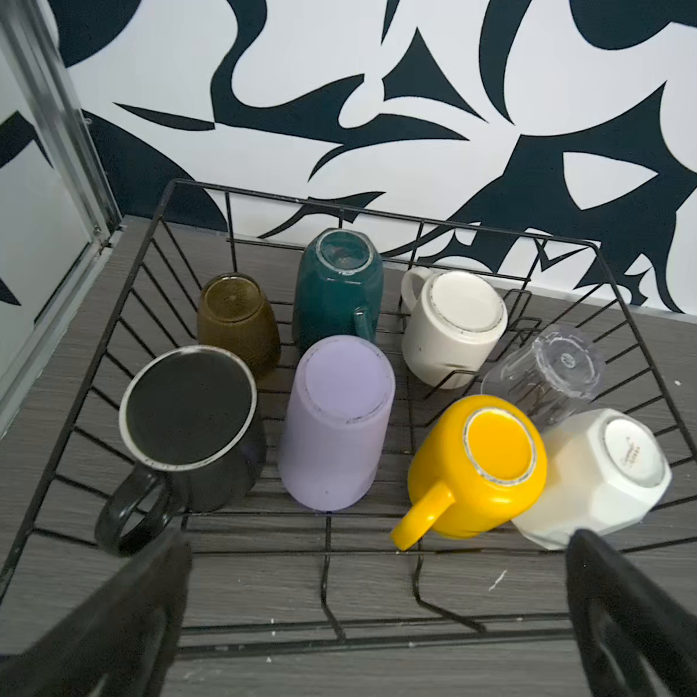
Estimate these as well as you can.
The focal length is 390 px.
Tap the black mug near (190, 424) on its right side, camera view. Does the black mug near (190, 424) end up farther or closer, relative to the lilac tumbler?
Farther.
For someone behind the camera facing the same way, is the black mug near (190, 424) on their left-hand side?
Yes.
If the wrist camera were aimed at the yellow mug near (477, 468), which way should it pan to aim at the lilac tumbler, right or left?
Left.
